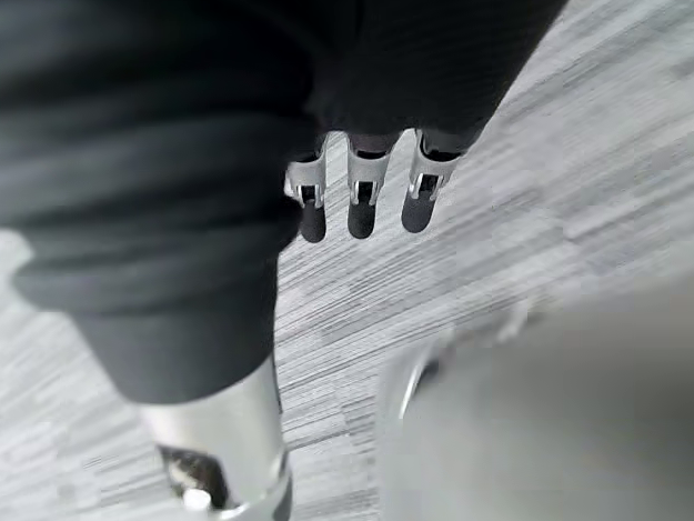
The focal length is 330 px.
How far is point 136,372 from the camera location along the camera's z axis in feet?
0.17

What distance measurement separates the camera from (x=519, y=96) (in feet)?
1.89

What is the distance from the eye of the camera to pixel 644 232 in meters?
0.49

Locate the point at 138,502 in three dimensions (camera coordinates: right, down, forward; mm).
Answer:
(-559, 649, 864)

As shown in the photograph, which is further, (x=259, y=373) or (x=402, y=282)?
(x=402, y=282)

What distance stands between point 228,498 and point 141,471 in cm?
109.1

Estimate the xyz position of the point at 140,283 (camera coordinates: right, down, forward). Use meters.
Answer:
(-0.030, 0.003, 0.048)

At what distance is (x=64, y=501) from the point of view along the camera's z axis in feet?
3.30

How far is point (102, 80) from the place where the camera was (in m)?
0.04

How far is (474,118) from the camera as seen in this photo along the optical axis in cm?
9.1

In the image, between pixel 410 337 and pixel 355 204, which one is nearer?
pixel 355 204

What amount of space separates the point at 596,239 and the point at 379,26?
0.58 metres

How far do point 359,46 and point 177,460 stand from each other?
8.3cm

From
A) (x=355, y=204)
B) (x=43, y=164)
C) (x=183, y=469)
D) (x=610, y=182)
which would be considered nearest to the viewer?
(x=43, y=164)

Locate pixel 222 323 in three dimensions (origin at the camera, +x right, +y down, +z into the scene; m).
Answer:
(-0.021, 0.011, 0.056)

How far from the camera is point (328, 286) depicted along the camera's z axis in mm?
695

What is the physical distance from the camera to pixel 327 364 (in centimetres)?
67.6

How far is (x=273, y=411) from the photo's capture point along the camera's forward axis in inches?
2.88

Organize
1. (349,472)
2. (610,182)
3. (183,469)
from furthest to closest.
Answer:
(349,472) > (610,182) > (183,469)

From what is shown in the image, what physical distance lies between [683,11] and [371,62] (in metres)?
0.72

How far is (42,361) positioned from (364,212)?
1488mm

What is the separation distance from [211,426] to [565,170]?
2.047 feet
